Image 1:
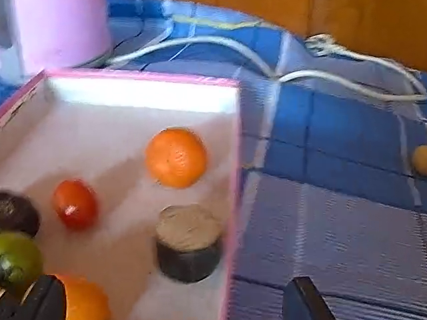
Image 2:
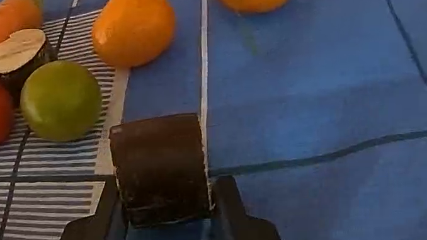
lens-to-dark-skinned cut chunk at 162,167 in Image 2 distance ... 10.8cm.
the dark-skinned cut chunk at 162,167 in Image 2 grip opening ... 2.7cm.
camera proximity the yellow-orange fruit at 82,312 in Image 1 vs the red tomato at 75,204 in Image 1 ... The yellow-orange fruit.
